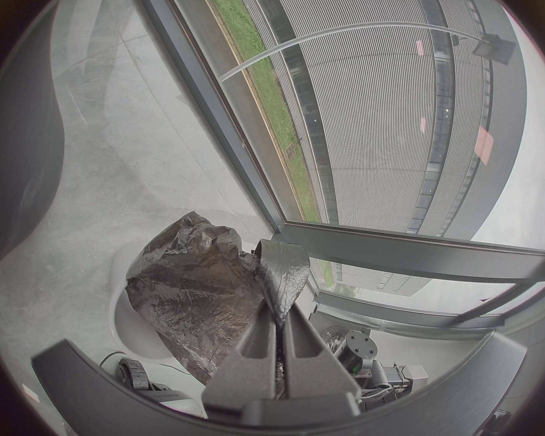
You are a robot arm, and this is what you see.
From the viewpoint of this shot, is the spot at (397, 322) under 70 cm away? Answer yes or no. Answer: no
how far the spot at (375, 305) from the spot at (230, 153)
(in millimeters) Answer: Looks like 2201 mm.
